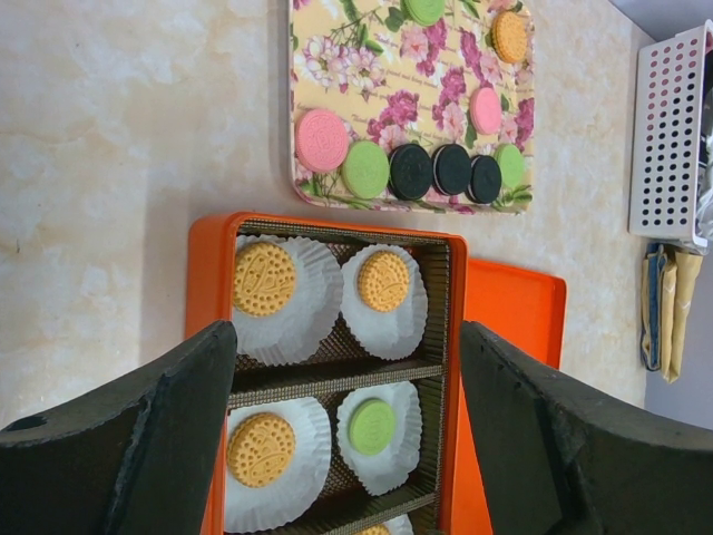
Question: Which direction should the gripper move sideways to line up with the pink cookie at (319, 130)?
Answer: left

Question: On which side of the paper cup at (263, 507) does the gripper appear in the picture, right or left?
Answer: right

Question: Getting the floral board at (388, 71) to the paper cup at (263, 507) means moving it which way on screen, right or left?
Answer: left

